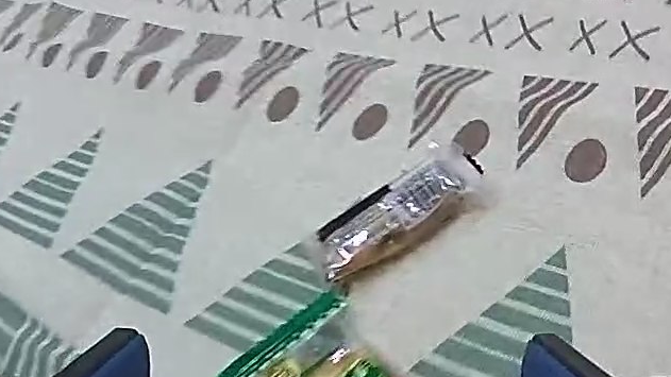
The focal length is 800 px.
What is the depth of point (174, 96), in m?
0.38
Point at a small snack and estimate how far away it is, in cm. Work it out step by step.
Location: (389, 221)
Endpoints: (324, 269), (470, 157)
Span in the image = √((470 - 324)² + (269 - 157)²) = 184 px
True span ≈ 6.2 cm
Distance from the camera = focal length · true span / span in the image = 800 · 6.2 / 184 = 27.0 cm
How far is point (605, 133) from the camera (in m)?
0.27
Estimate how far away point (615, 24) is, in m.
0.30
